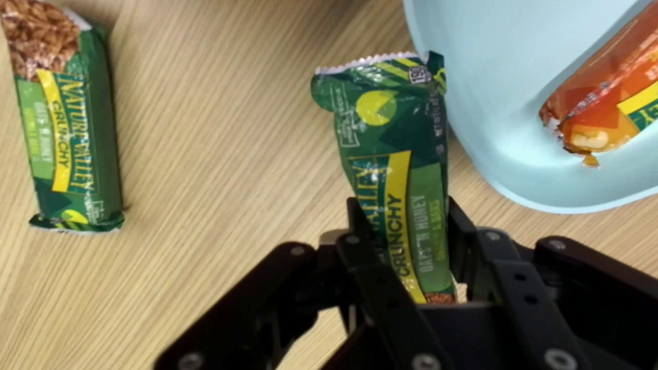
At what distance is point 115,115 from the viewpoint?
8.74 inches

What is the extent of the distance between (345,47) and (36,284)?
0.902ft

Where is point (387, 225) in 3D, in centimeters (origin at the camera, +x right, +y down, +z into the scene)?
(2.0, 1.5, 13.9)

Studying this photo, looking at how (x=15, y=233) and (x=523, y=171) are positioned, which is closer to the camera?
(x=523, y=171)

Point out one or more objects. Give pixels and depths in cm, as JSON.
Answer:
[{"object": "orange-wrapped bar", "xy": [606, 98], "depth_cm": 18.2}, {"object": "rounded pale-blue plate", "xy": [493, 103], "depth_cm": 20.5}, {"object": "long green-wrapped snack bar", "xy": [394, 159], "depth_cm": 12.7}]

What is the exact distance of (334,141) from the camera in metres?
0.22

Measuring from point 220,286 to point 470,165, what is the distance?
18.4cm

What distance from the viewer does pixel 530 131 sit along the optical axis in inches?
8.27

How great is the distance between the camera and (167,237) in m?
0.25

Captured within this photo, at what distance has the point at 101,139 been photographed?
21.2 centimetres

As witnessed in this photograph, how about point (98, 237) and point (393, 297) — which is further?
point (98, 237)

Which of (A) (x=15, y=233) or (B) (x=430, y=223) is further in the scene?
(A) (x=15, y=233)

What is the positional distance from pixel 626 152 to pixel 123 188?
0.30 m

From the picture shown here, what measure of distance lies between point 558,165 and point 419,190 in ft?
0.42

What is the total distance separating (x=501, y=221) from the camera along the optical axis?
0.765 feet

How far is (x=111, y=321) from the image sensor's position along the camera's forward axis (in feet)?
0.93

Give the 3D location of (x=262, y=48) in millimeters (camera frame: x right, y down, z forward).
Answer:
(-37, -73, 202)

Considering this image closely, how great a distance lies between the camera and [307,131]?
0.22 m
